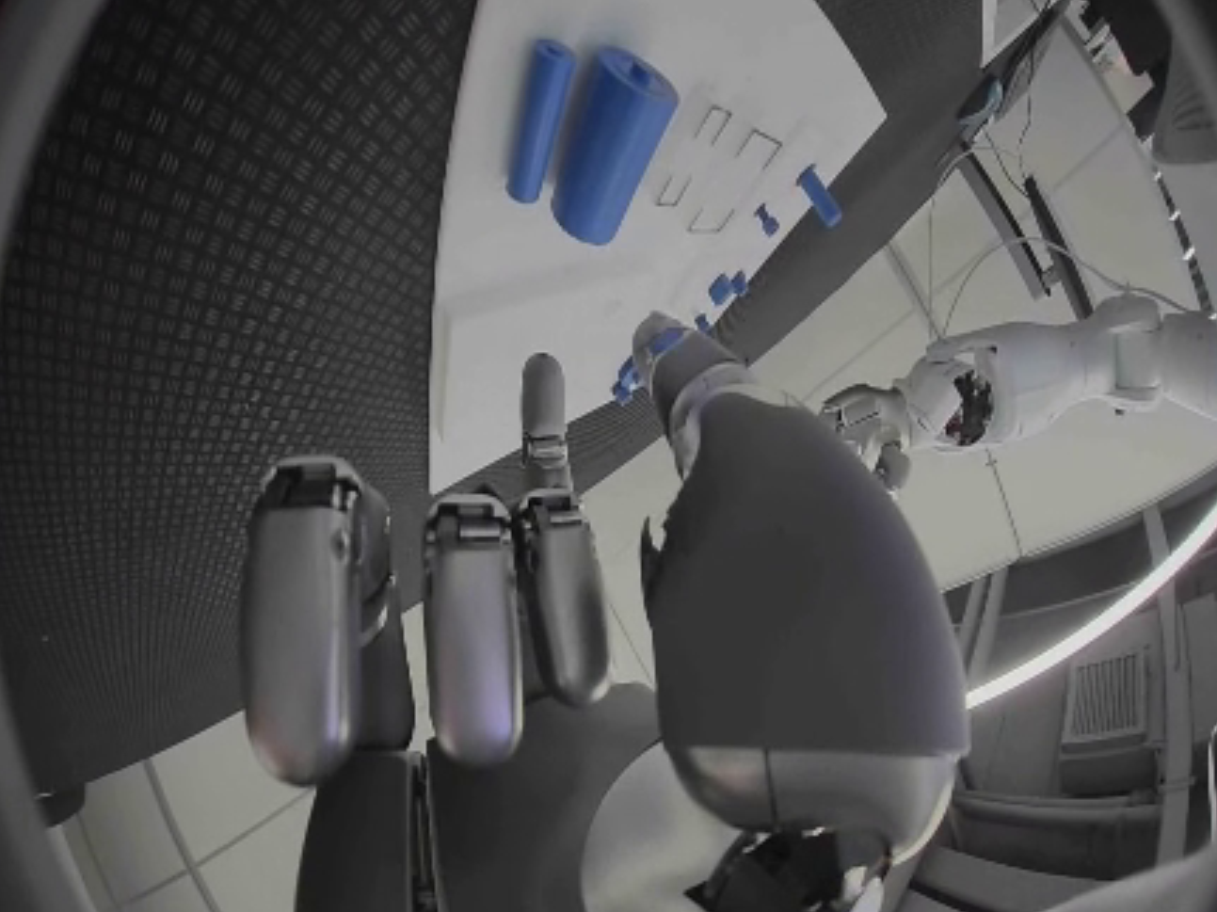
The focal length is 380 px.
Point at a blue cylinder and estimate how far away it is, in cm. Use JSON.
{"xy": [625, 114], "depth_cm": 10.7}
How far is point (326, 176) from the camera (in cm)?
8.7
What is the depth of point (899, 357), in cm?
130.0
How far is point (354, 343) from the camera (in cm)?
14.8
